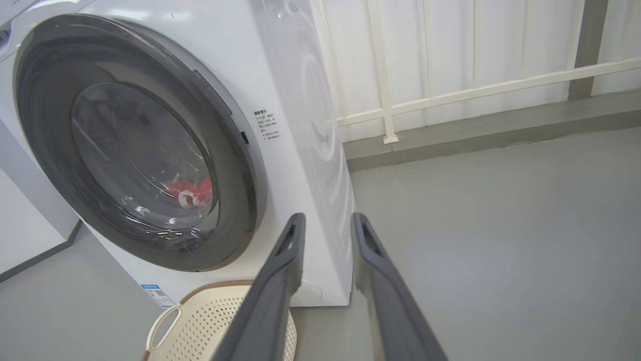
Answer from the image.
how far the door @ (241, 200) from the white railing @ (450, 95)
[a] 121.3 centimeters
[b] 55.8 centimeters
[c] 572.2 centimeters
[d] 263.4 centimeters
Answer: a
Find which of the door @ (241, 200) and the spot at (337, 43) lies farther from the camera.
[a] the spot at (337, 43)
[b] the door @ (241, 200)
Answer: a
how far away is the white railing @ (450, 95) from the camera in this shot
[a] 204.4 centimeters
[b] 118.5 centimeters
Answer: b
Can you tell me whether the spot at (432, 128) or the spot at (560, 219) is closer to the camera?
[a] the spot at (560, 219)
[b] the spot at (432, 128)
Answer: a
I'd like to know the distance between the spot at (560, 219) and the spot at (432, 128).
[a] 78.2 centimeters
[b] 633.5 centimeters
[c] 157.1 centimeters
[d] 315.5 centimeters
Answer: a
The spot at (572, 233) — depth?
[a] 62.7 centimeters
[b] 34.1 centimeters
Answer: a
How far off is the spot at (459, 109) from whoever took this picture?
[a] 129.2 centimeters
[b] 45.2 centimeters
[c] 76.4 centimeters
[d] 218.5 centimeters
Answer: a
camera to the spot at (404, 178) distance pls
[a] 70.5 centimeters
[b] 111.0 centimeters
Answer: b
